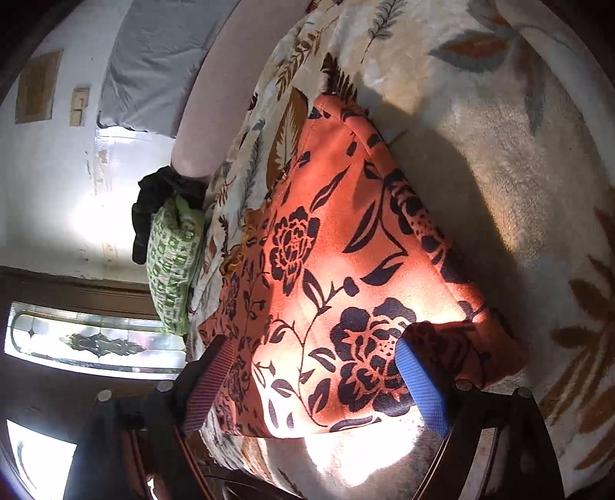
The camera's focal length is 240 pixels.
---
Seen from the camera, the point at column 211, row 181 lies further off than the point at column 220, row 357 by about 19.5 in.
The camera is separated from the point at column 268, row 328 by 8.0 in.
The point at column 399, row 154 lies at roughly 5.4 in from the camera.
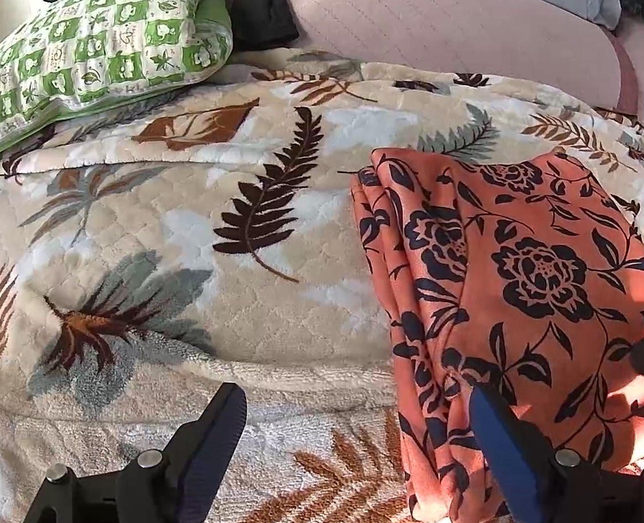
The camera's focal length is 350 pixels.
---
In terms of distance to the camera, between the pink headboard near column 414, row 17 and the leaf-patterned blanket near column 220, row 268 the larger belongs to the pink headboard.
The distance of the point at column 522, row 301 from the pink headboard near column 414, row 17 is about 18.2 in.
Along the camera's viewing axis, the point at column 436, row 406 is 5.8 in out.
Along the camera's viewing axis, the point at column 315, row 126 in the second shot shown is 14.1 in out.
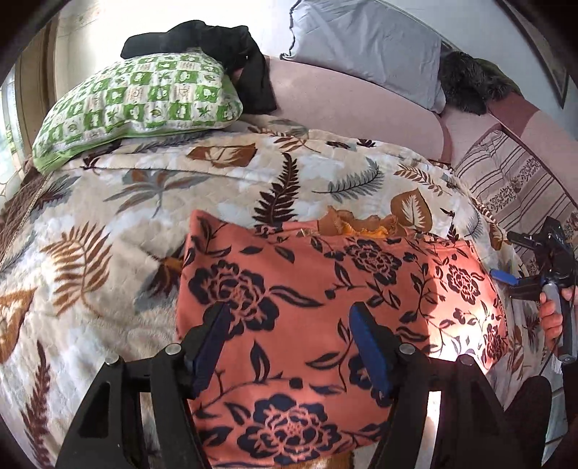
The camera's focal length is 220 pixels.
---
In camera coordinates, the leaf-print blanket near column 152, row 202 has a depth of 10.7 in.
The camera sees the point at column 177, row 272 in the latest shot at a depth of 8.4 in.
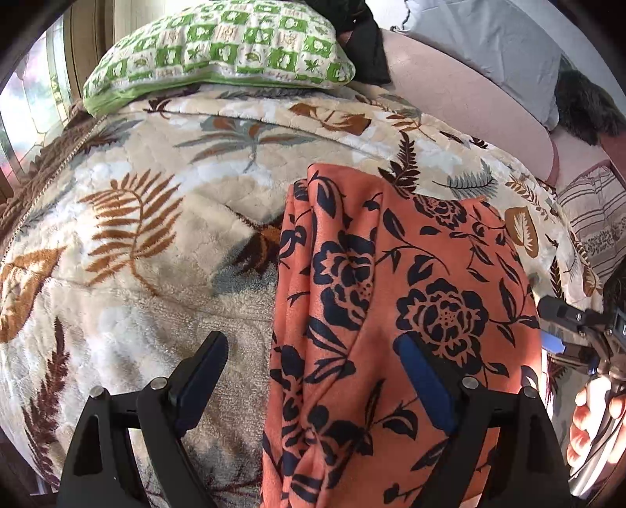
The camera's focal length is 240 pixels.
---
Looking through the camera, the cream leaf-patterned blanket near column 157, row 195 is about 7.6 in away.
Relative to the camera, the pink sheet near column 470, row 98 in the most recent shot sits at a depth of 14.4 in.
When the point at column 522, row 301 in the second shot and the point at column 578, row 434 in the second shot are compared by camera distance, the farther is the point at column 522, row 301 in the second shot.
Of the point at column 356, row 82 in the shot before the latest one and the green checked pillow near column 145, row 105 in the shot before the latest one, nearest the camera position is the green checked pillow near column 145, row 105 in the shot before the latest one.
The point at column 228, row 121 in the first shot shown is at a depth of 18.7 in.
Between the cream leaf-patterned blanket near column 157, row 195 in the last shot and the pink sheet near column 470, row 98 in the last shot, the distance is 25.5 in.
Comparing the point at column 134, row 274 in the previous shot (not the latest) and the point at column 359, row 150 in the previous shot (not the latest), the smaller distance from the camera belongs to the point at column 134, row 274 in the previous shot (not the latest).
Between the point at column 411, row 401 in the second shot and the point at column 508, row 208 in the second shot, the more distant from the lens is the point at column 508, row 208 in the second shot.
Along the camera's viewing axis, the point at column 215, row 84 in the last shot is 12.1 in out.
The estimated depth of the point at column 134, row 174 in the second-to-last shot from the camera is 12.0 in.
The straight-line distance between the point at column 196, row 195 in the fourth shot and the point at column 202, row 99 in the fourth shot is 8.7 in.
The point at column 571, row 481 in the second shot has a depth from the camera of 2.0 in.
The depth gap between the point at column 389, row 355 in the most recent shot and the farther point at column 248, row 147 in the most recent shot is 5.3 in.
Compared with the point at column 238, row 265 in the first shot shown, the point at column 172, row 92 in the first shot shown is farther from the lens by 4.5 in.
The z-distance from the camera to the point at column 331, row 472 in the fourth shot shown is 2.9 in.
